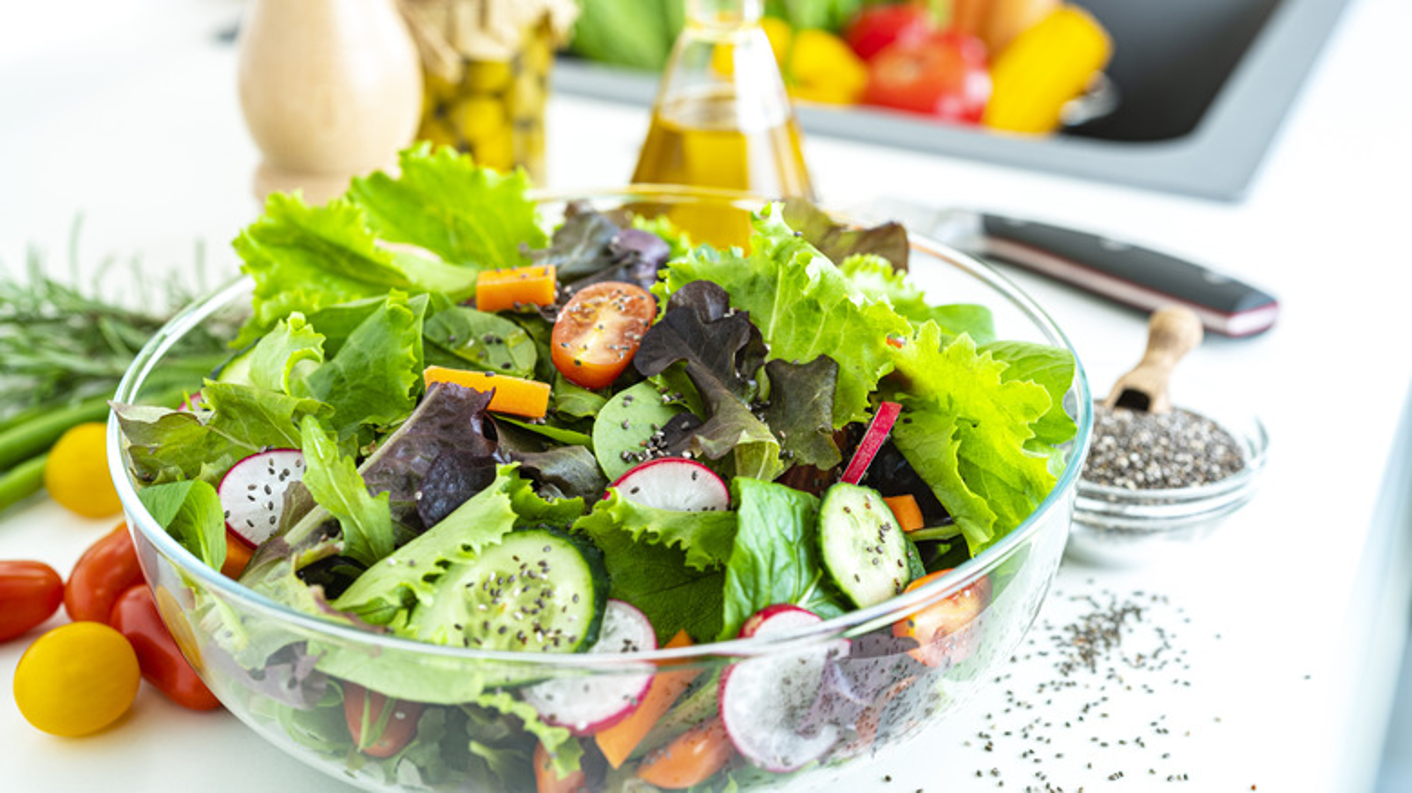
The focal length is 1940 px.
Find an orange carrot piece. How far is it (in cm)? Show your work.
Location: (647, 710)
Opposite edges: (609, 761), (690, 638)
Apparent size = √((690 - 609)² + (761 - 638)²) = 147 px
True size ≈ 3.1 cm
Distance from the camera = focal length × true size / apparent size = 1940 × 3.1 / 147 = 40.9 cm
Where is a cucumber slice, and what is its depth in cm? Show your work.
Location: (520, 596)
Opposite edges: (408, 621), (607, 578)
Apparent size = √((607 - 408)² + (621 - 578)²) = 204 px
True size ≈ 4.5 cm
Distance from the camera = focal length × true size / apparent size = 1940 × 4.5 / 204 = 42.8 cm
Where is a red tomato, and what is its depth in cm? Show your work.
Location: (933, 76)
Opposite edges: (868, 76), (989, 78)
Apparent size = √((989 - 868)² + (78 - 76)²) = 121 px
True size ≈ 6.7 cm
Distance from the camera = focal length × true size / apparent size = 1940 × 6.7 / 121 = 107.4 cm
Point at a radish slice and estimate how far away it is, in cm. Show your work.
Location: (779, 696)
Opposite edges: (773, 770), (786, 605)
Apparent size = √((786 - 773)² + (770 - 605)²) = 166 px
True size ≈ 3.5 cm
Distance from the camera = focal length × true size / apparent size = 1940 × 3.5 / 166 = 40.9 cm
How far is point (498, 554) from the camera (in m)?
0.44
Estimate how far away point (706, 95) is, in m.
0.67
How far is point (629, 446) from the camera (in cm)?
48.0
